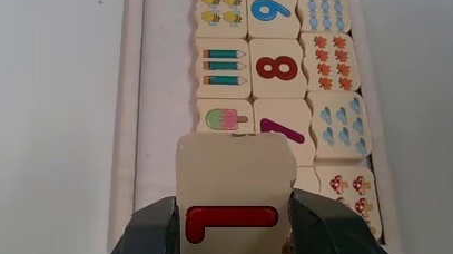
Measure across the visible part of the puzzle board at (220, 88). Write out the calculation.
Actual span ~ 13.1 cm
Opposite edges: (120, 83), (377, 96)
Apparent span = sqrt((377 - 120)**2 + (96 - 83)**2) = 257 px
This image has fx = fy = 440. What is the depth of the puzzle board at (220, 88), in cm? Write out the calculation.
Distance = focal length * actual span / apparent span = 440 * 13.1 / 257 = 22.4 cm
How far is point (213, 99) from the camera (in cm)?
21.5
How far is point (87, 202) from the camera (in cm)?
19.9
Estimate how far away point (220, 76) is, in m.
0.22
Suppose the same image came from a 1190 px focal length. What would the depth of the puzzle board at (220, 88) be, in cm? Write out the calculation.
Distance = focal length * actual span / apparent span = 1190 * 13.1 / 257 = 60.7 cm
